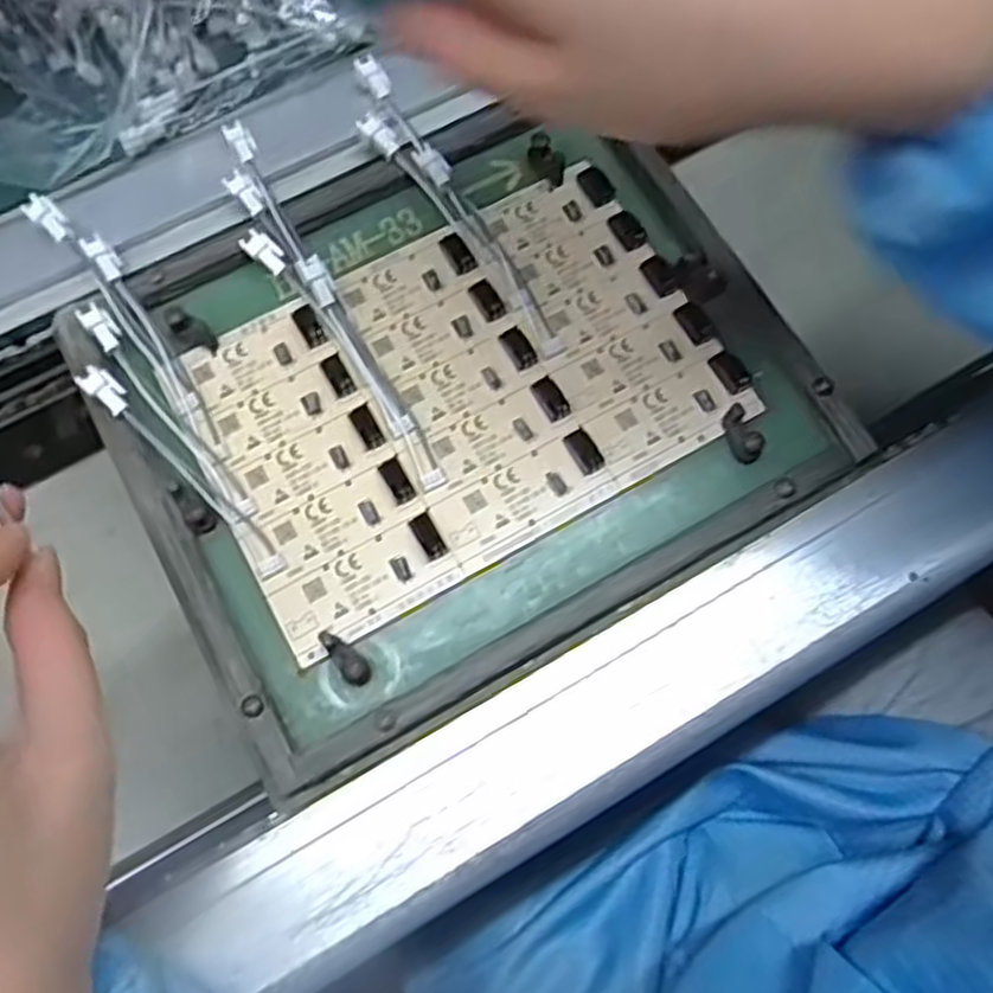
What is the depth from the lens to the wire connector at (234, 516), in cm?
29.8
